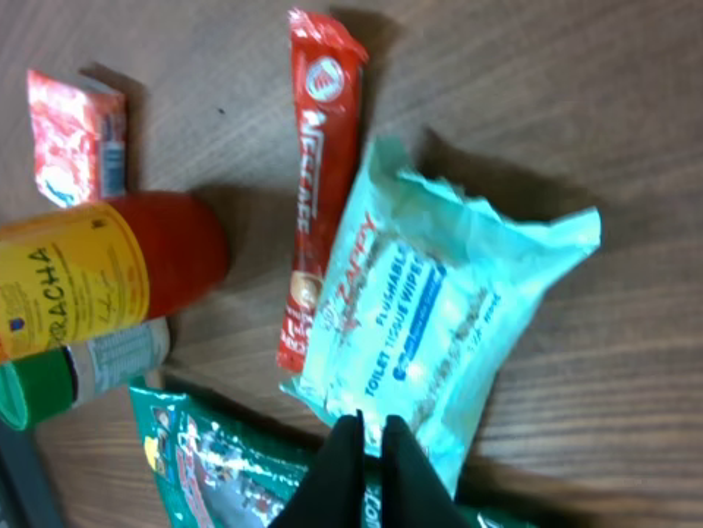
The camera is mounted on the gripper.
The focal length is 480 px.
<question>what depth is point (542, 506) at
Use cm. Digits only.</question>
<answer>17.9</answer>
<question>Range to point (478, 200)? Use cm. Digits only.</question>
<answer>13.7</answer>
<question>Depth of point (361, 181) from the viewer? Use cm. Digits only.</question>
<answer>15.7</answer>
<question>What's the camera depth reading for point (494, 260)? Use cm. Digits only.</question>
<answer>13.4</answer>
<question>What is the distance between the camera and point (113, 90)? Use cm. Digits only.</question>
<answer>26.1</answer>
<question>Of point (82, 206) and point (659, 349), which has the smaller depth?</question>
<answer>point (659, 349)</answer>
